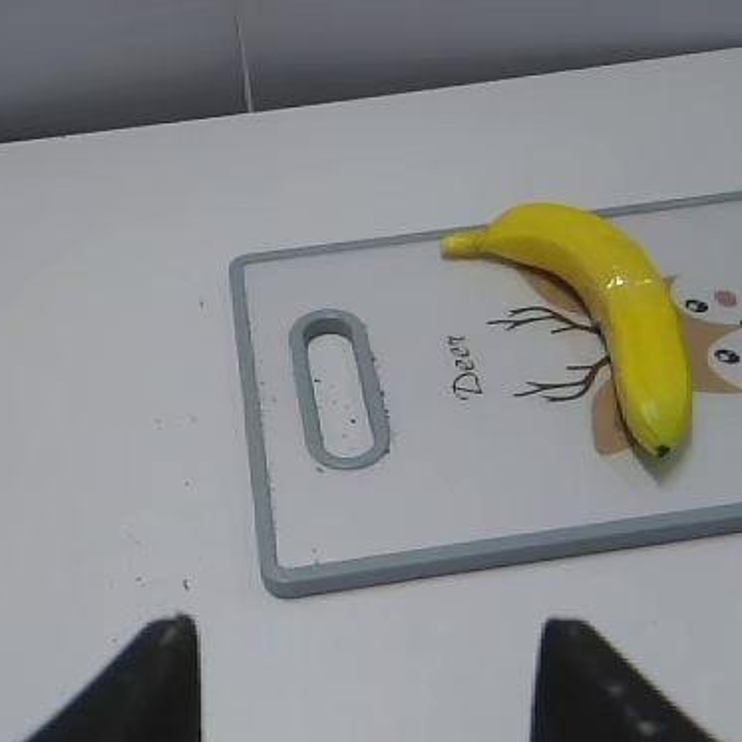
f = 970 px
**Question:** If you stood beside the camera facing the same way as the lens, which side is the banana on, right or left?
**Answer:** right

**Question:** For someone facing the lens head-on, which arm, right or left, could reach the banana without crossing their body?
**Answer:** left

